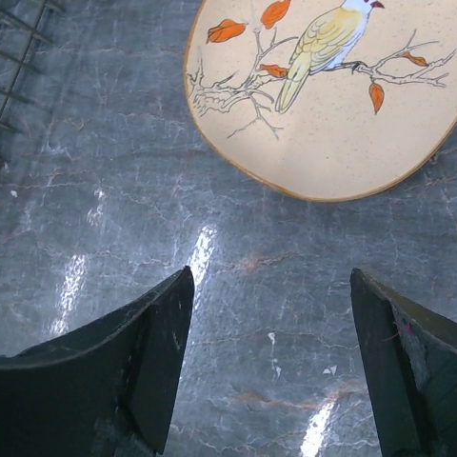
Operator: For someone standing behind the camera and looking the same way, is the dish rack at [8, 35] to their right or left?
Robot: left
Operator: If a spotlight crossed the photo starting at the right edge, would it light the cream plate at [327, 97] before or after lighting the centre?
Robot: before
